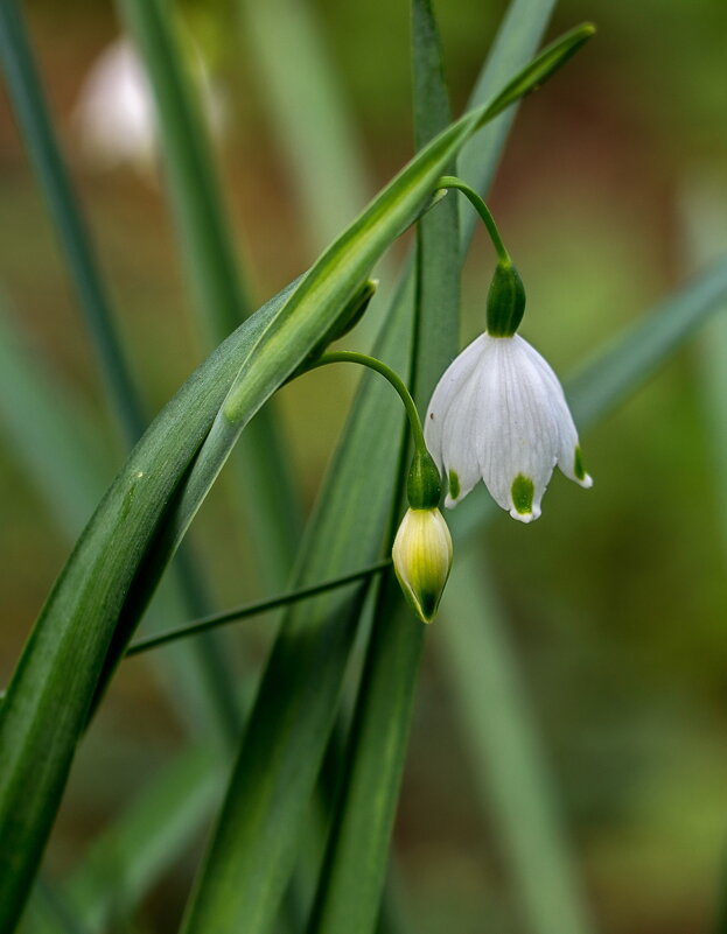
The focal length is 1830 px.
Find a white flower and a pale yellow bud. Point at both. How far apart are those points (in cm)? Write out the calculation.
White flower: pixel (502, 426), depth ≈ 15.8 cm
Pale yellow bud: pixel (423, 560), depth ≈ 15.5 cm
Difference across the image ≈ 1.3 cm
Depth difference = 15.8 - 15.5 = 0.3 cm
Distance = sqrt(difference across the image^2 + depth difference^2) = sqrt(1.3^2 + 0.3^2) = 1.3 cm
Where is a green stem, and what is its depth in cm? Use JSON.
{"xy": [251, 610], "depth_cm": 17.2}
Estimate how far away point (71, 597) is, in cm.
15.9
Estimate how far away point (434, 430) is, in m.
0.16
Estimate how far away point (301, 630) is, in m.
0.18
